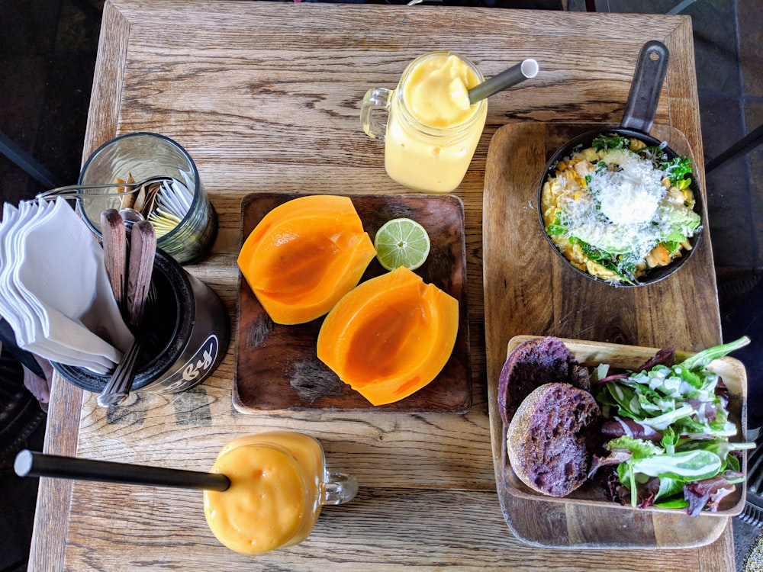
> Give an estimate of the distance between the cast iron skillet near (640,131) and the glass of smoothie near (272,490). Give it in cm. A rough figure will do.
approx. 52 centimeters
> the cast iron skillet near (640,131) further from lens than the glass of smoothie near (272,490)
yes
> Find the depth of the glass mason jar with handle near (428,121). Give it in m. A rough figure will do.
approx. 0.70 meters
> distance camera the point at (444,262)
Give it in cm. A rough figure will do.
approx. 78 centimeters
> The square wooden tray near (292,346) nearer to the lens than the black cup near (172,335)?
no
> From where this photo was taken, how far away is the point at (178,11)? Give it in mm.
approx. 855 millimeters
